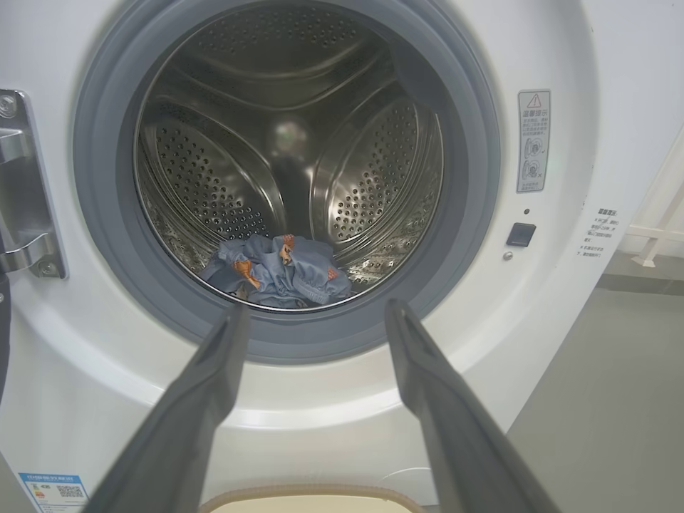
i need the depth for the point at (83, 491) Roughly 37.0 cm
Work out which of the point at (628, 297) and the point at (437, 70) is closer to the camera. The point at (437, 70)
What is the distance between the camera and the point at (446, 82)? Roughly 25.5 cm
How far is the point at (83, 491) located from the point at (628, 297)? Roughly 179.6 cm
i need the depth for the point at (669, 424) Roughly 79.2 cm
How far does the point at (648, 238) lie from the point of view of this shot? Roughly 155.1 cm
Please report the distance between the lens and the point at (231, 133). Roughly 58.2 cm
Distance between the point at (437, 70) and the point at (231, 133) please Roughly 42.3 cm
